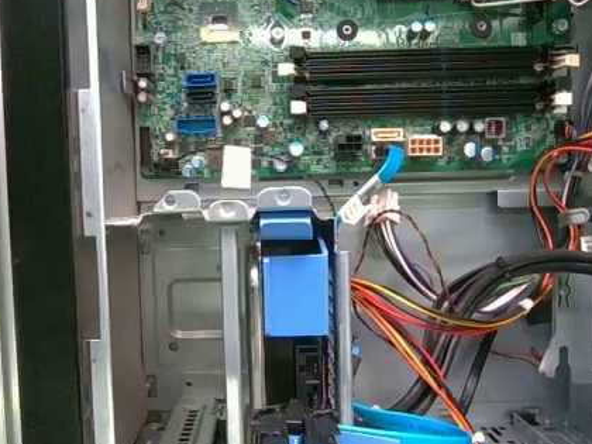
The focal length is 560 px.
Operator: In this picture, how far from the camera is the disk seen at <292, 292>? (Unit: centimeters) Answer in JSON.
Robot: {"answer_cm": 18.0}
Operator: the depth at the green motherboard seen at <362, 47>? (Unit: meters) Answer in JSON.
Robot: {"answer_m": 0.317}
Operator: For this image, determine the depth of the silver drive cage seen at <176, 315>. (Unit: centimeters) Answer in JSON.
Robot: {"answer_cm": 33.0}
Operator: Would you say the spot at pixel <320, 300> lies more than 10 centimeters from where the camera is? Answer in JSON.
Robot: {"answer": true}
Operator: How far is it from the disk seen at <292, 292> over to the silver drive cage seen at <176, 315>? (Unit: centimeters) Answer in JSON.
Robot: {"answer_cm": 16.9}
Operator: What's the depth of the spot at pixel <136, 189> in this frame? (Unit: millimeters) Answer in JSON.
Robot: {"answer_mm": 315}
